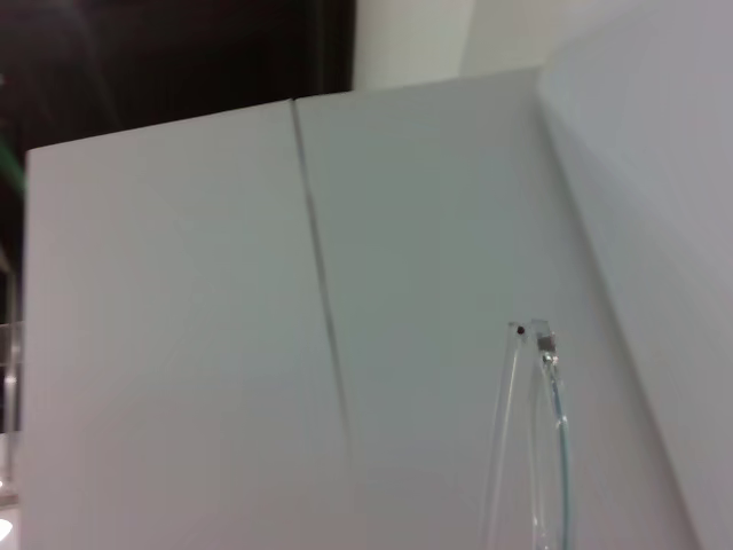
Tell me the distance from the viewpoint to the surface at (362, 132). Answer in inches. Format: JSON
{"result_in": 39.3}

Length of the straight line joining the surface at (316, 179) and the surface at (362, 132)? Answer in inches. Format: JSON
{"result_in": 4.0}

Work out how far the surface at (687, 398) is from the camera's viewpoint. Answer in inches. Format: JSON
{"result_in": 31.4}

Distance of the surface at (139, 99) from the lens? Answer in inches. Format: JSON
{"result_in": 124.6}

